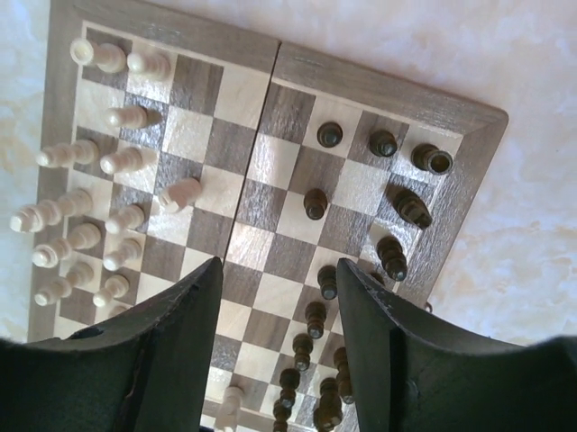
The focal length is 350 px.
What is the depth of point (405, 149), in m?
0.217
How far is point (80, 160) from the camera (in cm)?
22.5
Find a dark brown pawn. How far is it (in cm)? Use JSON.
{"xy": [301, 342], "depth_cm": 25.6}
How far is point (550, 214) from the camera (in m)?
0.244
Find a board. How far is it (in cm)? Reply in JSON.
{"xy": [245, 101], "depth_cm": 21.8}
